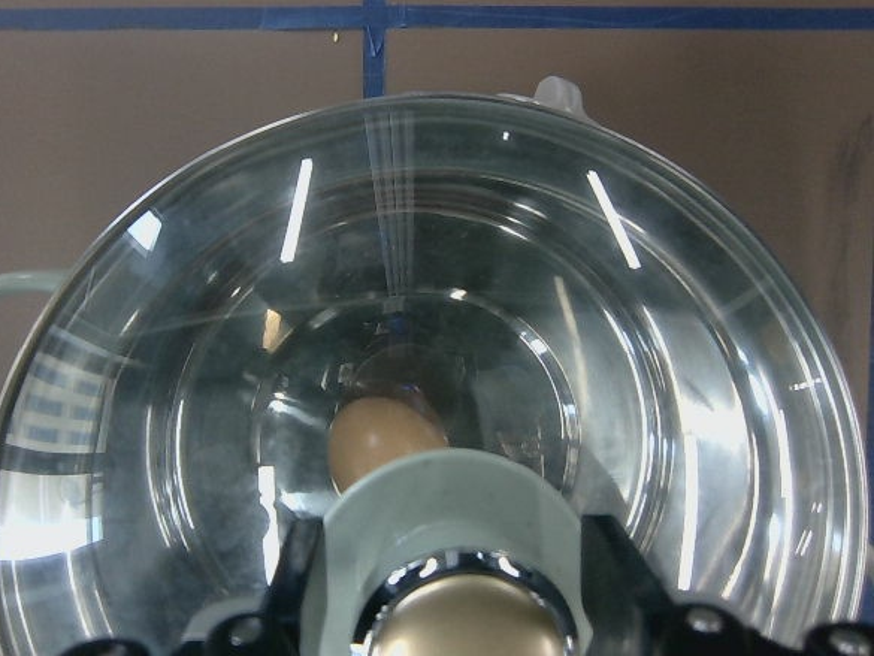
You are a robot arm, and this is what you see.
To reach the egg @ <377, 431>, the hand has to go left.
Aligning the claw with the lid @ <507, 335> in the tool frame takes 3.2 cm to the right and 3.2 cm up.
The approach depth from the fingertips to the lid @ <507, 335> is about 12.7 cm.
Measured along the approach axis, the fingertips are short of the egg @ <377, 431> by 9.4 cm.
